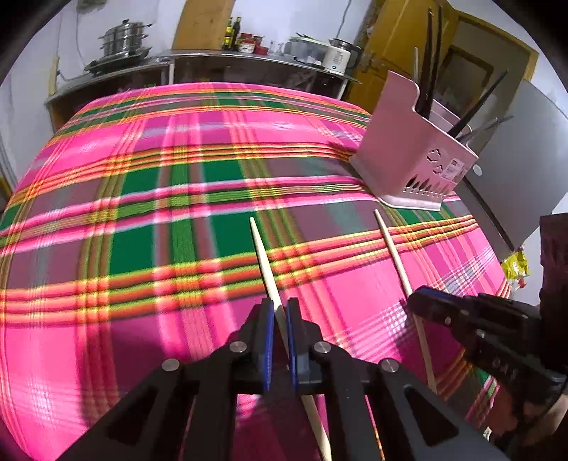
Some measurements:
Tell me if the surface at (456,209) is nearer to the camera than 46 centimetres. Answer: yes
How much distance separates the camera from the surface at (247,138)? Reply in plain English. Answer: It's 23.5 centimetres away.
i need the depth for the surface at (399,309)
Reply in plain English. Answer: I'd say 15.0 centimetres.
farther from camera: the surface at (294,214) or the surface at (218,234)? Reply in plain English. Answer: I think the surface at (294,214).
